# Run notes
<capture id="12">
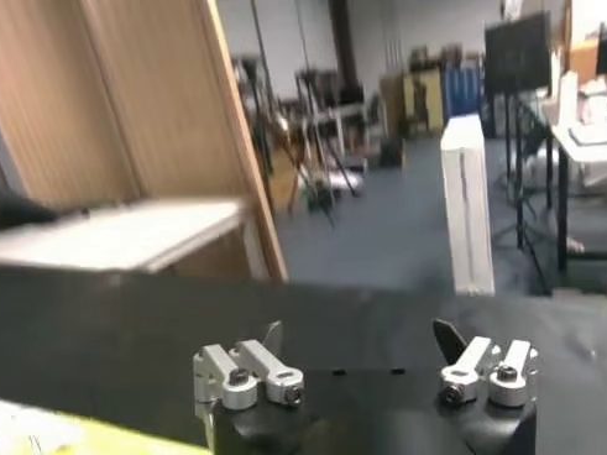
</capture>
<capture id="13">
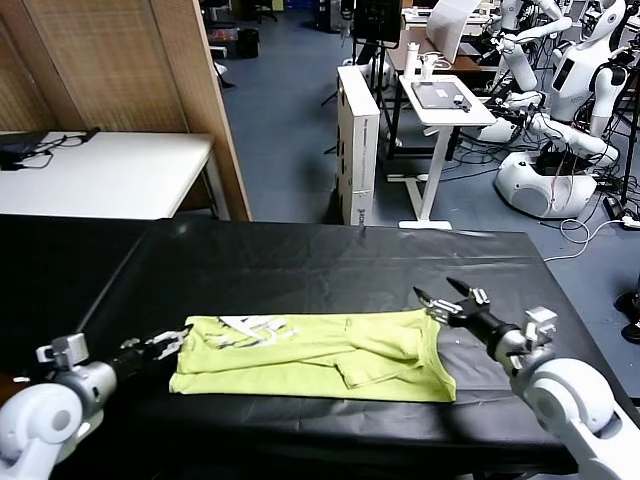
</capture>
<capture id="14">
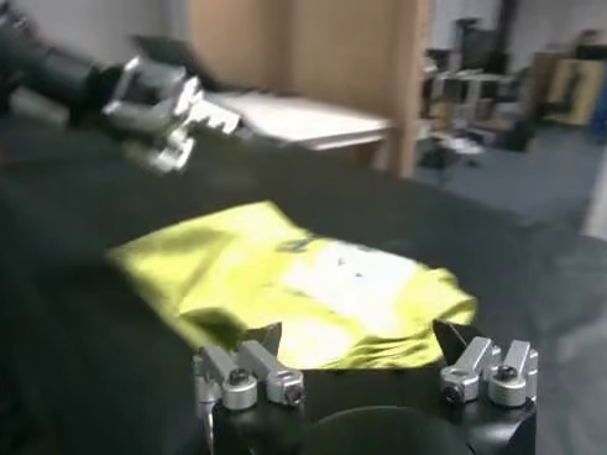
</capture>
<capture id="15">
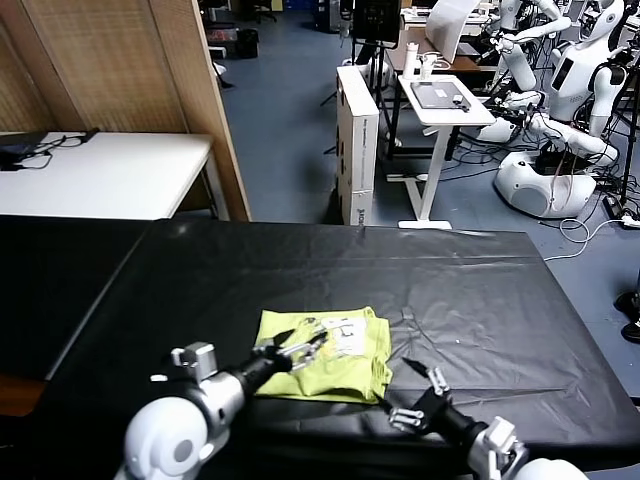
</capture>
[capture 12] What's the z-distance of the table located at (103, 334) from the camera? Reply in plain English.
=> I'd estimate 2.1 feet.
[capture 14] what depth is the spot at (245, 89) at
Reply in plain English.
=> Approximately 6.1 feet.
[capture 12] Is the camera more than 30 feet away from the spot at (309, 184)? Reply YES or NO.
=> NO
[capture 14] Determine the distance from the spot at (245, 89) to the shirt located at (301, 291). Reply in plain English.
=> I'd say 5.5 feet.
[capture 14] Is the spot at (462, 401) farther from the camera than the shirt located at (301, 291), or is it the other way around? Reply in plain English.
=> The shirt located at (301, 291) is the farther one.
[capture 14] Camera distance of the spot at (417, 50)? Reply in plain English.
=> The depth is 3.8 feet.
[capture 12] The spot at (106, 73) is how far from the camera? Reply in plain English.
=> Roughly 5.8 feet.
